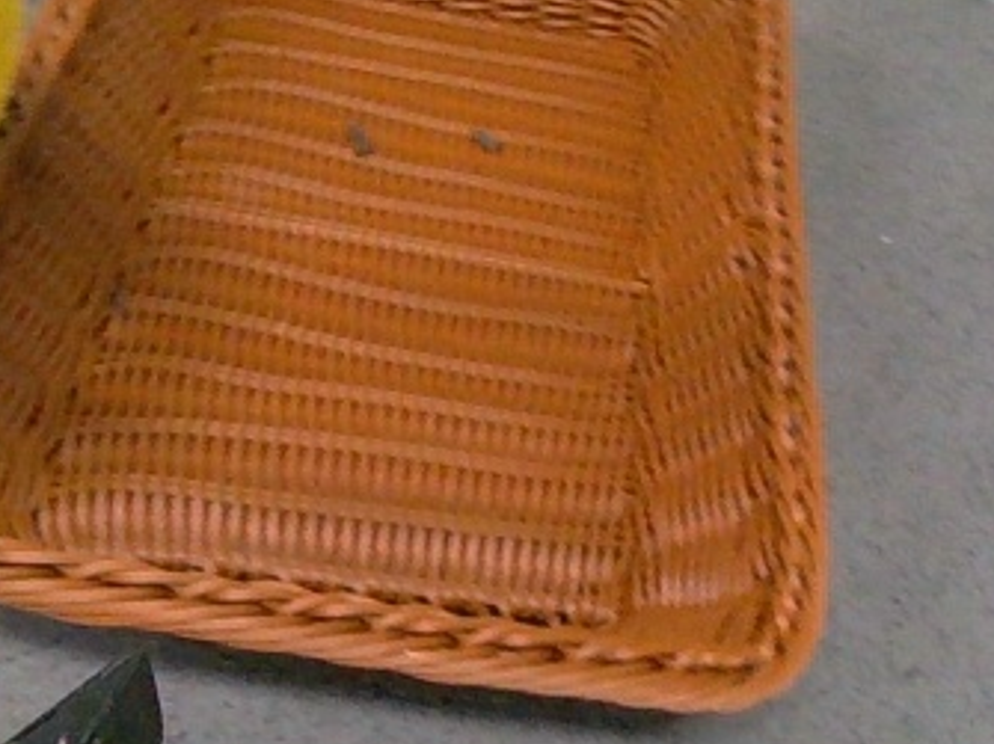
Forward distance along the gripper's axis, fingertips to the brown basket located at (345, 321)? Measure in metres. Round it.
0.26
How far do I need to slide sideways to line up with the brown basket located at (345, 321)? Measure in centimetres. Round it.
7 to the left
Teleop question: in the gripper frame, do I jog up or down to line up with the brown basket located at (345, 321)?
down
